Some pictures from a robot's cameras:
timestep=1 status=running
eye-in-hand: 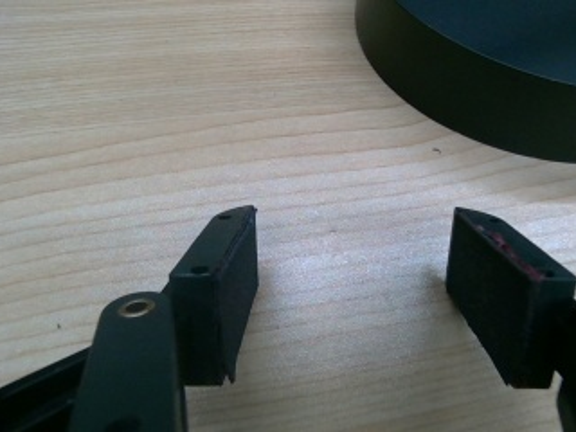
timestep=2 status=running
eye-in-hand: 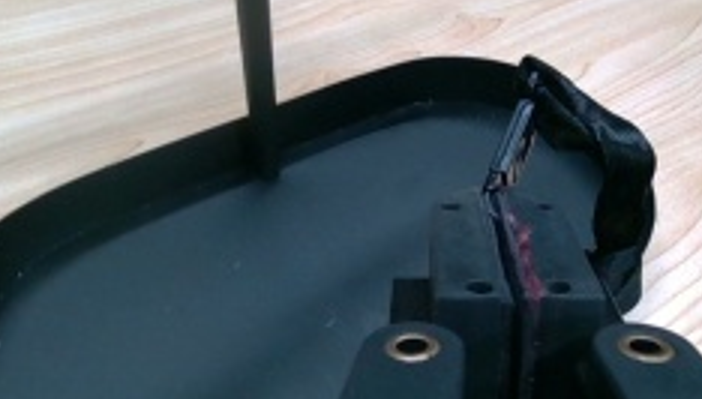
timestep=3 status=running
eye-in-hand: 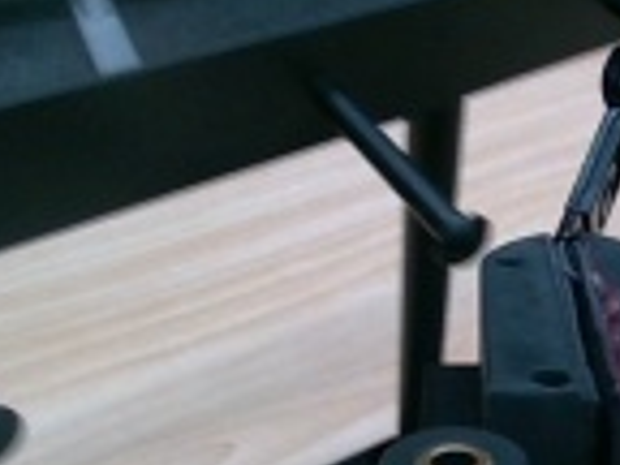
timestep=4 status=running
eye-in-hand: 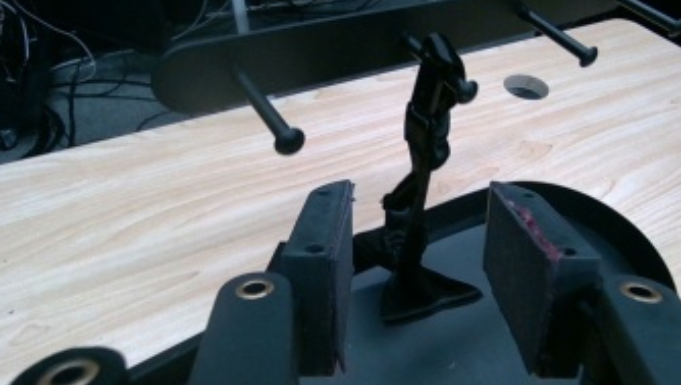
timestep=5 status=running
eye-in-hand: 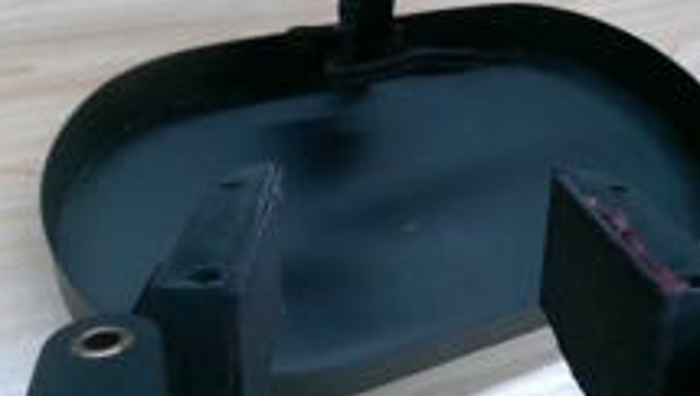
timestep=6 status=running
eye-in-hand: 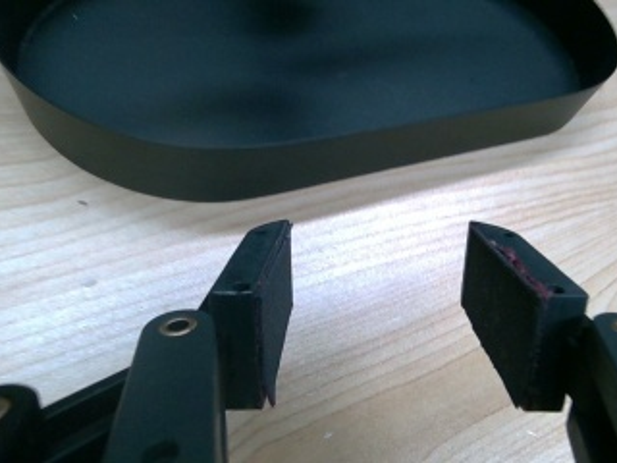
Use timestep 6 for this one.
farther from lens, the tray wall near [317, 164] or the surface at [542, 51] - the surface at [542, 51]
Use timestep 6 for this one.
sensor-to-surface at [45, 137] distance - 15.8 cm
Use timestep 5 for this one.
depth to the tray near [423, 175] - 30.8 cm
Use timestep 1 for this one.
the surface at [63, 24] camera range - 17.3 cm
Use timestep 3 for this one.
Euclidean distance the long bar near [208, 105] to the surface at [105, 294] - 24.5 cm
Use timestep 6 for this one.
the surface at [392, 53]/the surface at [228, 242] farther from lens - the surface at [392, 53]
